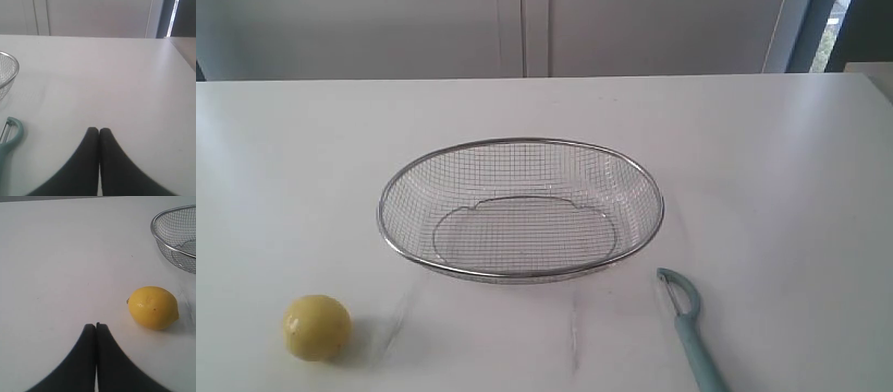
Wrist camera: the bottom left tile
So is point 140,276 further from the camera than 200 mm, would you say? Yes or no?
Yes
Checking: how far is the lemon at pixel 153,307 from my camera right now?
239 mm
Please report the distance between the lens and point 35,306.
301 mm
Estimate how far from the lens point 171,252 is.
344 mm
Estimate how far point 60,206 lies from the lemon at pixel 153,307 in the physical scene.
501 mm
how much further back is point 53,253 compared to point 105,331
304 mm
